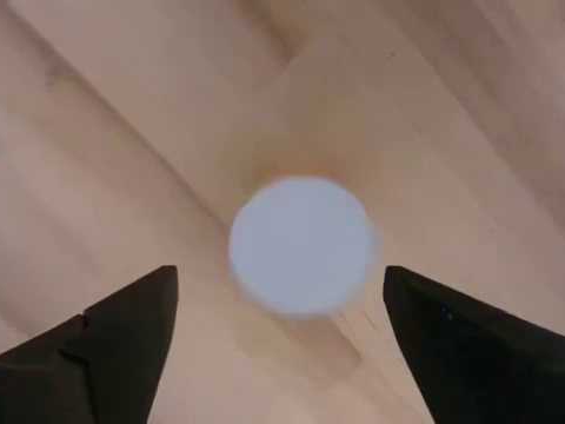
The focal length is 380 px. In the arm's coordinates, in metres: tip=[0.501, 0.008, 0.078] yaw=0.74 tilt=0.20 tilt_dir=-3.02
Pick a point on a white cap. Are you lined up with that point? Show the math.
White cap: pixel (303, 245)
Where the gripper would land: (287, 270)
Gap right in the picture ≈ 0.003 m
Gap up in the picture ≈ 0.008 m
Picture right, in the arm's axes = (cos(yaw), sin(yaw)) = (cos(0.74), sin(0.74)) = (0.738, 0.674)
Picture up, in the arm's axes = (-sin(yaw), cos(yaw)) = (-0.674, 0.738)
Move = gap right * picture right + gap up * picture up = 0.003 * (0.738, 0.674) + 0.008 * (-0.674, 0.738) = (-0.003, 0.008) m
Target = tip + move = (0.501, 0.008) + (-0.003, 0.008) = (0.498, 0.016) m
Length of the move = sqrt((-0.003)^2 + 0.008^2) = 0.009 m
Lined up (within 0.02 m)? 0.009 < 0.02, so yes
